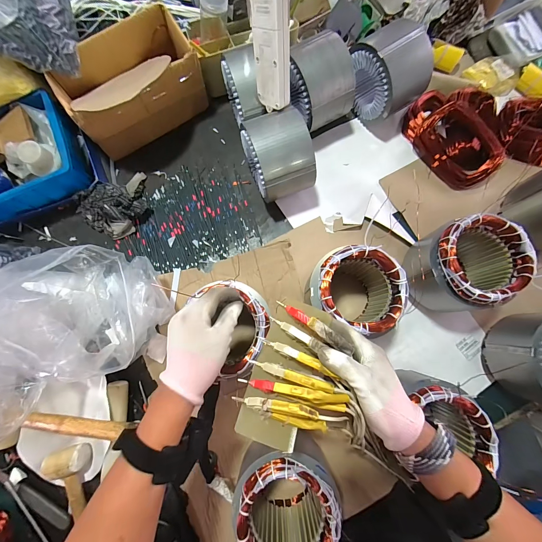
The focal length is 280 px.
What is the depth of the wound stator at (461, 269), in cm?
50.8
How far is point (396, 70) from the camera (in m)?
0.525
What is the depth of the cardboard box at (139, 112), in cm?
60.6
